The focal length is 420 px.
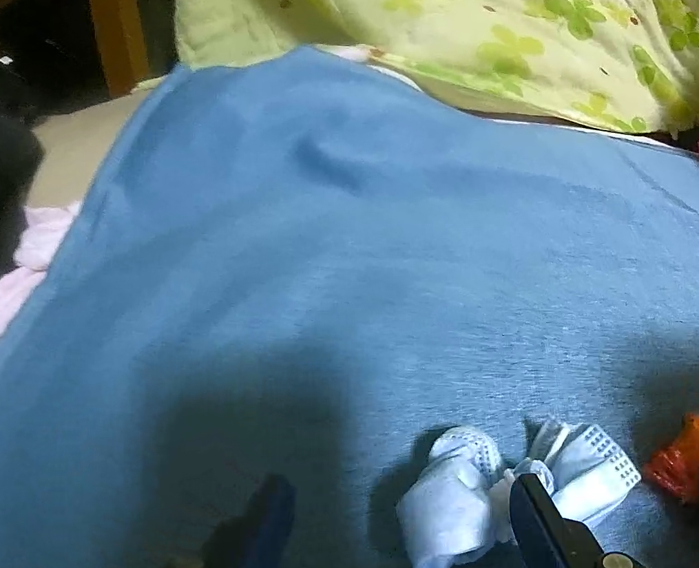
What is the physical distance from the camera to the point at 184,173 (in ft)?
1.098

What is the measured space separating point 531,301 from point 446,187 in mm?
126

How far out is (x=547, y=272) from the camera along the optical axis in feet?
0.685

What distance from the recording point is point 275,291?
220 mm

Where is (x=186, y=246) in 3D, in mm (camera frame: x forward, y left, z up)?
(271, 110, 29)

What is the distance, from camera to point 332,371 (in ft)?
0.569

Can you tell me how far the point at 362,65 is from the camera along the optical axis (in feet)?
1.302

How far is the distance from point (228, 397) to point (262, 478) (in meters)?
0.042

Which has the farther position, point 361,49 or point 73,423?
point 361,49

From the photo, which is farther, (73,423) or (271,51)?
(271,51)

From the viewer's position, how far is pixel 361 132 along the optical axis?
34.9 centimetres

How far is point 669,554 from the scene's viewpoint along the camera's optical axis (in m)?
0.090

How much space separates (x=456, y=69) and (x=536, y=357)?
1.609 feet

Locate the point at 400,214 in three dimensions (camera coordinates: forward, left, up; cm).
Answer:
(27.0, -3.2, 4.5)

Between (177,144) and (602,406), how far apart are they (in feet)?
1.222

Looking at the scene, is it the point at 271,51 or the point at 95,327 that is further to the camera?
the point at 271,51

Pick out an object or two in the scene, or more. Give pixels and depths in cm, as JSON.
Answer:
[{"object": "crumpled white mask", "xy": [451, 515], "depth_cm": 10.3}, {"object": "blue blanket", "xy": [400, 259], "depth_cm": 23.0}]

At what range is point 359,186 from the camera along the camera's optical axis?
1.016 ft
